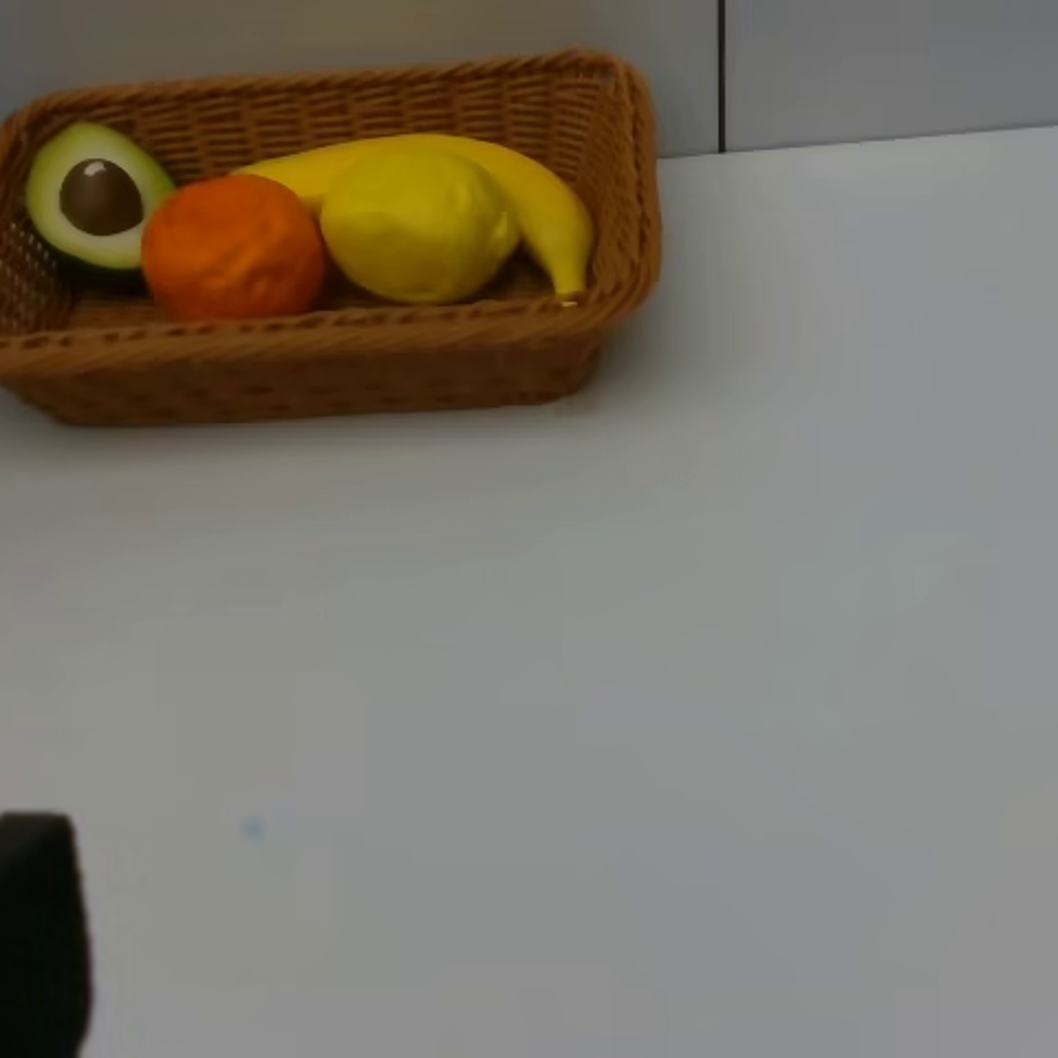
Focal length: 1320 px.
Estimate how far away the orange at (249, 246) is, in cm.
53.4
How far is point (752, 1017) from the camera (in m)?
0.374
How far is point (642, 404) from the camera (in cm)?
55.2
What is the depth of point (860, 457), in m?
0.520
